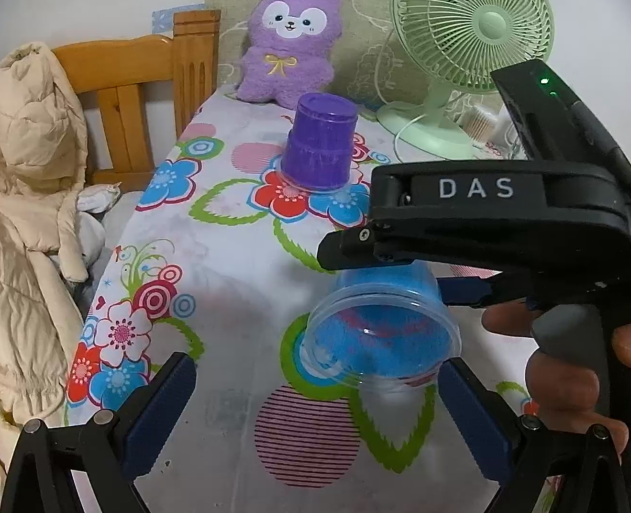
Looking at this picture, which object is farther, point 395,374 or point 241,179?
point 241,179

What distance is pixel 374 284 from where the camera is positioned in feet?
0.421

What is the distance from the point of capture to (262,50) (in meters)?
0.333

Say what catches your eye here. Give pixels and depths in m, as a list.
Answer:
- wooden chair (129, 80): 0.367 m
- cloth (226, 272): 0.195 m

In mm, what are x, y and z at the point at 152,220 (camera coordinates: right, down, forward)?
(-132, -30, 213)

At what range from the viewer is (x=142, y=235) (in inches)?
7.91

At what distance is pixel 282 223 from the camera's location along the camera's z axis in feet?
0.770

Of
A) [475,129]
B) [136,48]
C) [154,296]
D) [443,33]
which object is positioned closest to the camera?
[154,296]

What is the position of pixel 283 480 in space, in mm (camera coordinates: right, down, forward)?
(-16, 113, 117)

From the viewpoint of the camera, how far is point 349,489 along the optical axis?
118 millimetres

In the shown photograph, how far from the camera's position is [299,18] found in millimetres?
311

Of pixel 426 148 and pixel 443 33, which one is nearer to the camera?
pixel 443 33

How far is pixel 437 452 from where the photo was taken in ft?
0.447

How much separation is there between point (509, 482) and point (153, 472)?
0.155 metres

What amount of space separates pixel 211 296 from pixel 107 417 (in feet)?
0.400

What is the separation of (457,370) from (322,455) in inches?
3.45

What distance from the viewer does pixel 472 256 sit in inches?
3.51

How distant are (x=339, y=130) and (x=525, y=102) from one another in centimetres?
16.3
